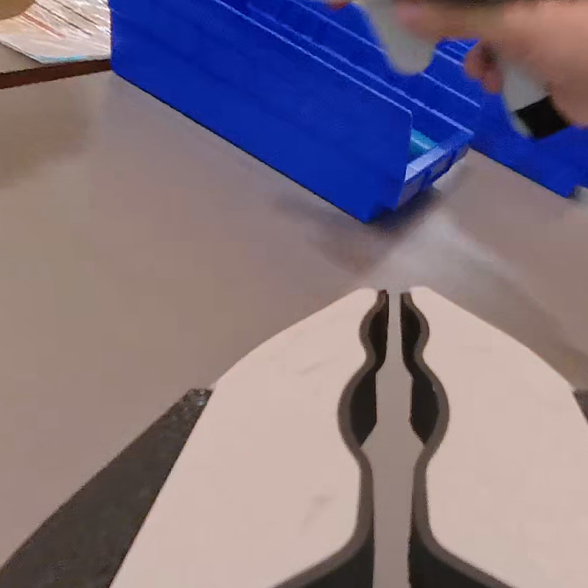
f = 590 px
further back: point (584, 398) or point (81, 190): Point (81, 190)
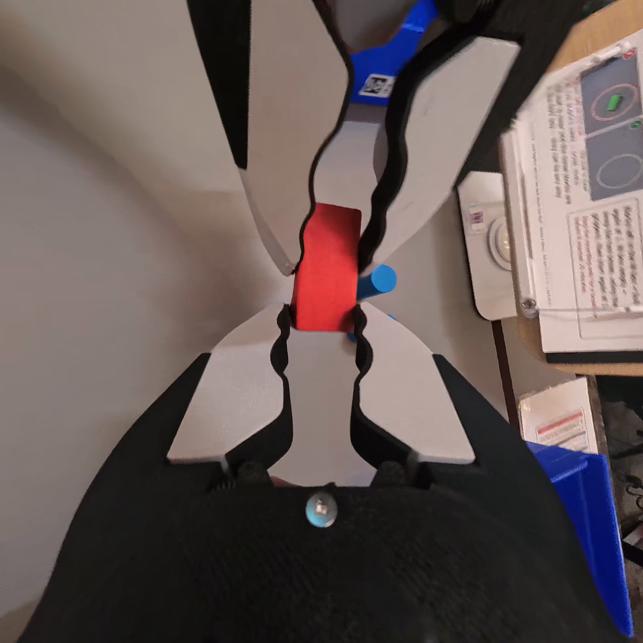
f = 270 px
further back: point (552, 364) or the block at (327, 271): Point (552, 364)
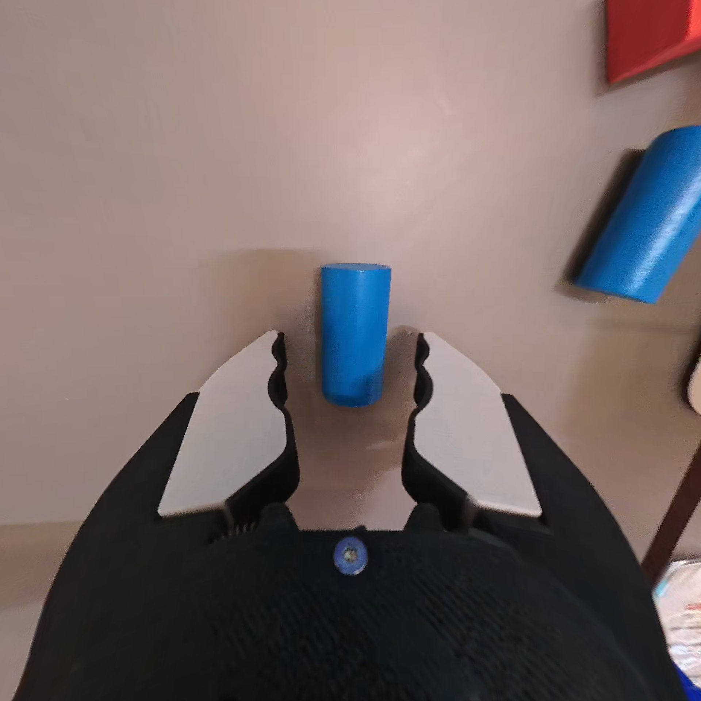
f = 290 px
further back: point (246, 635) or the small blue wooden cylinder at (354, 333): The small blue wooden cylinder at (354, 333)
